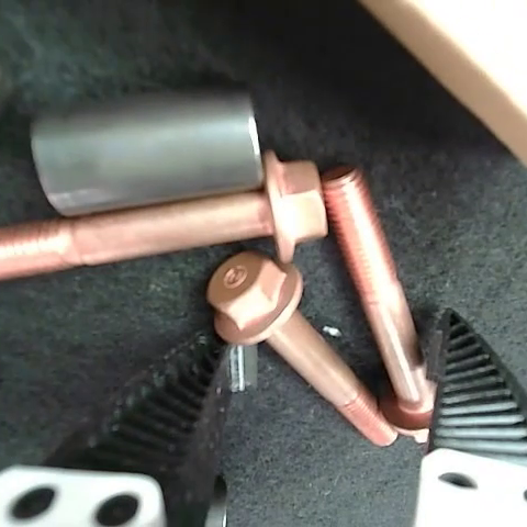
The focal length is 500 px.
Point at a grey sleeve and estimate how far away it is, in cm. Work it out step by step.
Pixel: (143, 148)
Edge pixels: (35, 165), (257, 134)
Span in pixels = √((257 - 35)² + (165 - 134)²) = 224 px
True span ≈ 3.9 cm
Distance = focal length × true span / span in pixels = 500 × 3.9 / 224 = 8.7 cm
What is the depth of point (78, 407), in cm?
12.8
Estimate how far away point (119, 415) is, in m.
0.091
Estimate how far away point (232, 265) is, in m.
0.114
